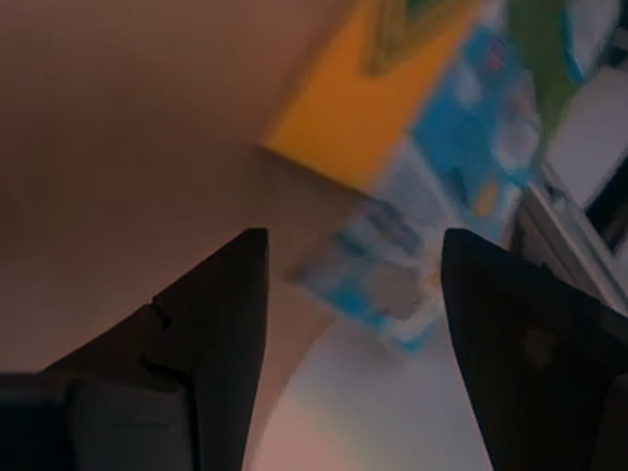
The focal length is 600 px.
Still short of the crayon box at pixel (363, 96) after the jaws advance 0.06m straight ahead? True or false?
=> false
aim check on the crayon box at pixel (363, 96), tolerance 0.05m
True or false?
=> true
